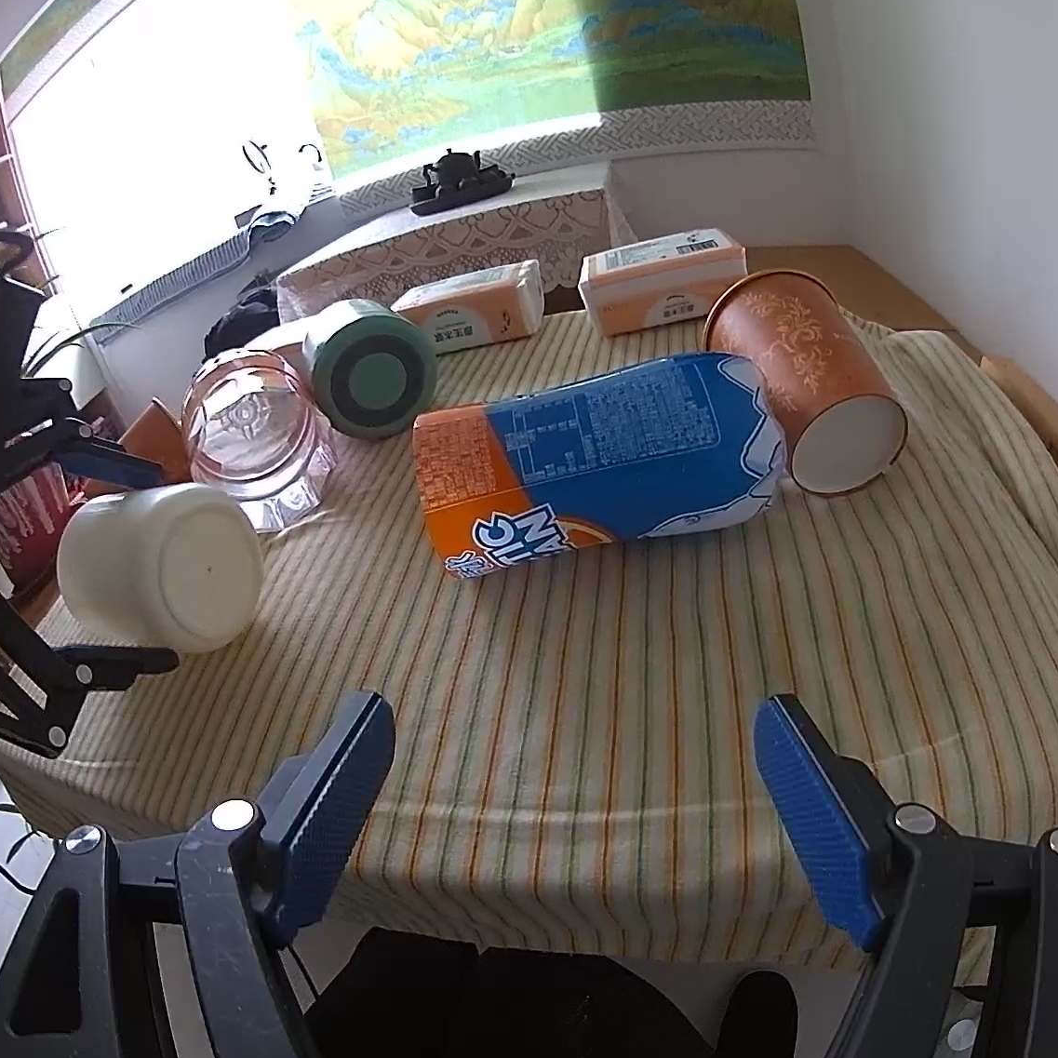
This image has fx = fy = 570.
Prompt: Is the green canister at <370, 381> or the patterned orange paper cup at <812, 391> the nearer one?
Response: It's the patterned orange paper cup.

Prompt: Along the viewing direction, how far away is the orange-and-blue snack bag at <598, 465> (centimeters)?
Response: Estimated at 18.5 centimeters.

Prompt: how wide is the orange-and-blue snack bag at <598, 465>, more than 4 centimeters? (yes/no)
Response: Yes

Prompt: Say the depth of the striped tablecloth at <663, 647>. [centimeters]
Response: I'd say 18.7 centimeters.

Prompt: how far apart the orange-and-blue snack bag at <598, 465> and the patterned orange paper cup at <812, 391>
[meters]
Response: 0.085 meters

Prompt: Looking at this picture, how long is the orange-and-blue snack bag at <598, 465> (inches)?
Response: Somewhere around 4.8 inches.

